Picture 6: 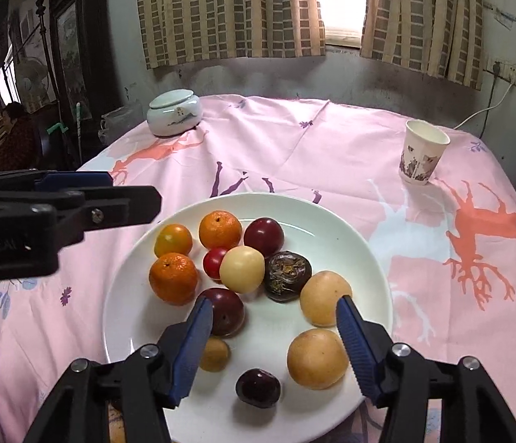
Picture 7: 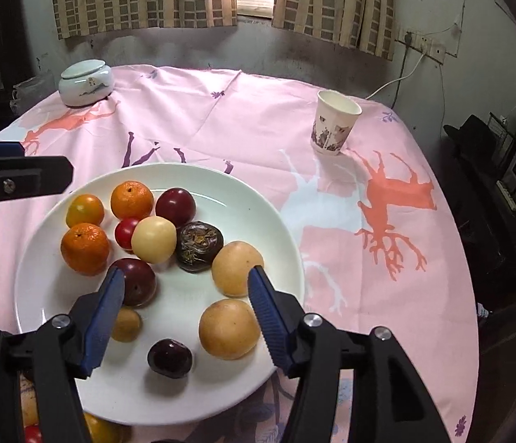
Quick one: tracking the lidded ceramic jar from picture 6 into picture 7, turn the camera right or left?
left
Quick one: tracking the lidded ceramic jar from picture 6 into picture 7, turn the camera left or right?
left
